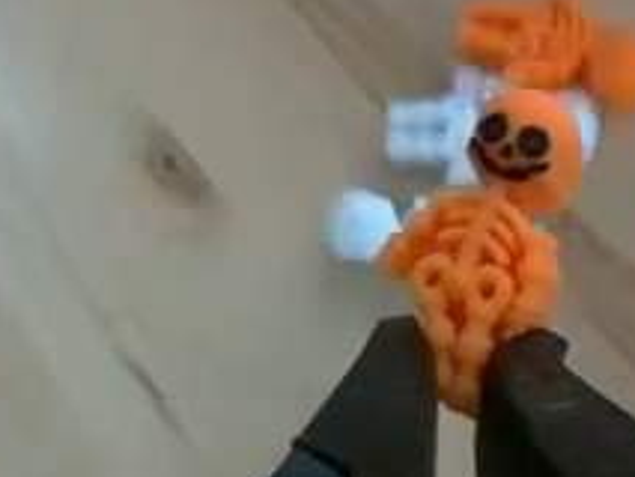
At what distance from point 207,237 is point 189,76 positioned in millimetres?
32

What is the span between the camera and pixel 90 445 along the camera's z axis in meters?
0.174

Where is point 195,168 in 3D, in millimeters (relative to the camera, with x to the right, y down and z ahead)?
(-22, -13, 180)

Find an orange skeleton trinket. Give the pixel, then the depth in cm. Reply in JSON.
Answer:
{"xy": [472, 272], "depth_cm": 10.4}

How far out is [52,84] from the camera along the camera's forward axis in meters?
0.191

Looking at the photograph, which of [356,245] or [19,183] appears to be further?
[19,183]

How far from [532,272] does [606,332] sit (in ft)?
0.193

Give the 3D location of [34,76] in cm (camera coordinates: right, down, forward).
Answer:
(-5.5, -3.2, 19.2)

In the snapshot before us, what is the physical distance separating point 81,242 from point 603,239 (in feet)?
0.308

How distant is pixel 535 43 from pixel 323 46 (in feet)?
0.133

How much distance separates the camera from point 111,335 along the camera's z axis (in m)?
0.177

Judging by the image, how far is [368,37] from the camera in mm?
178

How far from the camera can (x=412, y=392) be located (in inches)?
3.40

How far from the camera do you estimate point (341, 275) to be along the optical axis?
0.170 meters

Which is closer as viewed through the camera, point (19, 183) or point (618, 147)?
point (618, 147)

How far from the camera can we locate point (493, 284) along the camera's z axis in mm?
105

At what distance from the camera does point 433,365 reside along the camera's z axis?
95 mm
